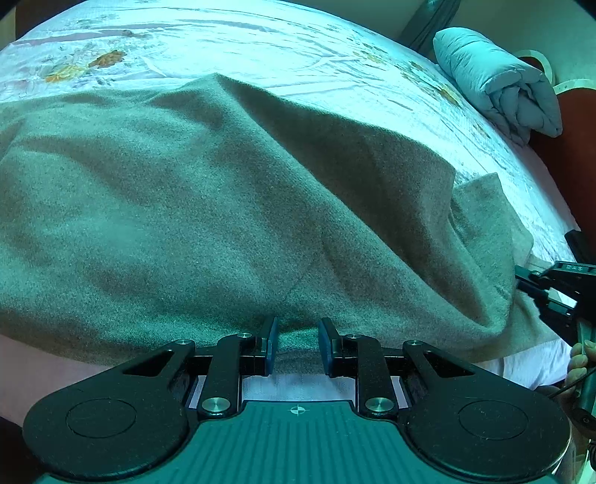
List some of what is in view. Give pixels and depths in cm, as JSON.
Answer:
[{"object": "floral bed sheet", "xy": [298, 48], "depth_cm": 41.6}, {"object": "rolled pale blue quilt", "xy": [499, 82], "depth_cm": 64.0}]

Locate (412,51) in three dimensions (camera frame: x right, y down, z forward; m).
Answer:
(0.571, -1.023, 1.012)

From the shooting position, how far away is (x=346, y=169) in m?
0.21

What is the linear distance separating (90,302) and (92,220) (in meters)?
0.05

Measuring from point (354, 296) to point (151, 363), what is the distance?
12.1cm

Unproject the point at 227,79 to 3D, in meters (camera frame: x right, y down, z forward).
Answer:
(-0.069, -0.174, 0.226)

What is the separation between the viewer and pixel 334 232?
165mm

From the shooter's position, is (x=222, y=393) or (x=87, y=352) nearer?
(x=222, y=393)

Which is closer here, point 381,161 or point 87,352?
point 87,352

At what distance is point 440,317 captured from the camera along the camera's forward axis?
176 millimetres

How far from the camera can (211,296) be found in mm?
137

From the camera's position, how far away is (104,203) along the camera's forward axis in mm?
136

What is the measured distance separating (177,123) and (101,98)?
0.09 metres

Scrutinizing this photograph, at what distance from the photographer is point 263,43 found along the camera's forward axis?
38.9 cm

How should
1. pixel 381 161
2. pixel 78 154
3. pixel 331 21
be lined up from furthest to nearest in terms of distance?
1. pixel 331 21
2. pixel 381 161
3. pixel 78 154

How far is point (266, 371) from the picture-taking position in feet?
0.32

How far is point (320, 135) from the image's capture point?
208 mm

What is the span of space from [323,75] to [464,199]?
29.3 centimetres
